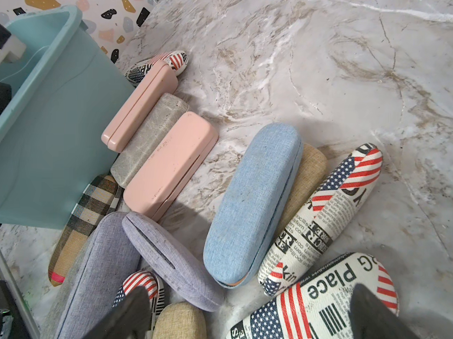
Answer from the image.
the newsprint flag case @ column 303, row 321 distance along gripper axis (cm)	5.7
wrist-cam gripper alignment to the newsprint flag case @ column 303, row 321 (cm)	4.4 right, then 10.8 down
